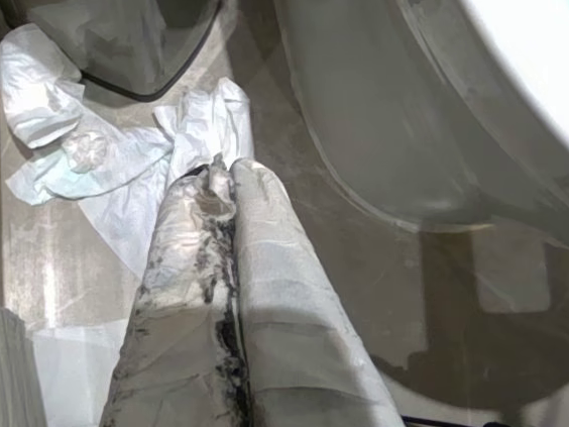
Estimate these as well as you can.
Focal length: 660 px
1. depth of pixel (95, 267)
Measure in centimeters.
It's 67.6 centimetres away.
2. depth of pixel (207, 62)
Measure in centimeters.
It's 75.5 centimetres away.
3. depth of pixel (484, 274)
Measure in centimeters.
It's 73.3 centimetres away.
